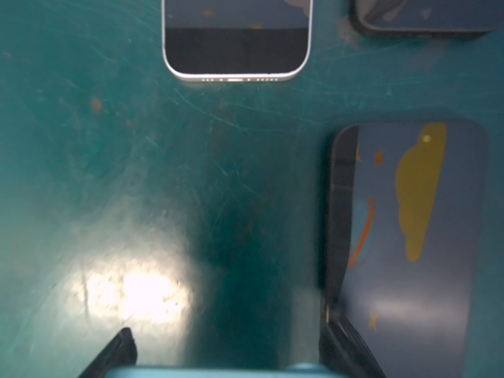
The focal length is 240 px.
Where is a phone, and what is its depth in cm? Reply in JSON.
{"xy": [225, 40], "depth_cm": 12.2}
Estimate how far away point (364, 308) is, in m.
0.131
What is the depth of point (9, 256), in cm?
14.4
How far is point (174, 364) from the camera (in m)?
0.144
